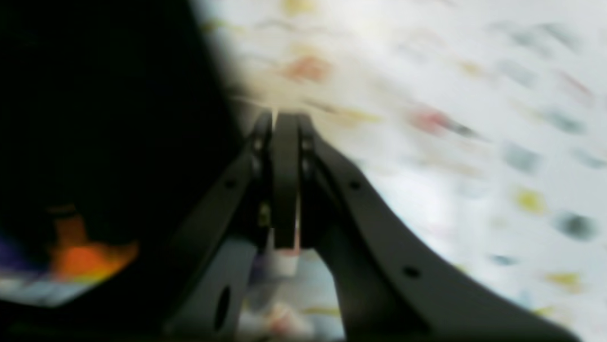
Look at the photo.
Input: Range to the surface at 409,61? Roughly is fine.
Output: 16cm.
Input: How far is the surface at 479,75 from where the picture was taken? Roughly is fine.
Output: 16cm.
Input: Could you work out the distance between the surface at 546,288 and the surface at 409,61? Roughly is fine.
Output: 14cm.
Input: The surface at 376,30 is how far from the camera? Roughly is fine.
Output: 16cm.
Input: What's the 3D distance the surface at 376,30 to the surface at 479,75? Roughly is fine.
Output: 6cm.
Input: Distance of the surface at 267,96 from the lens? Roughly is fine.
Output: 18cm.
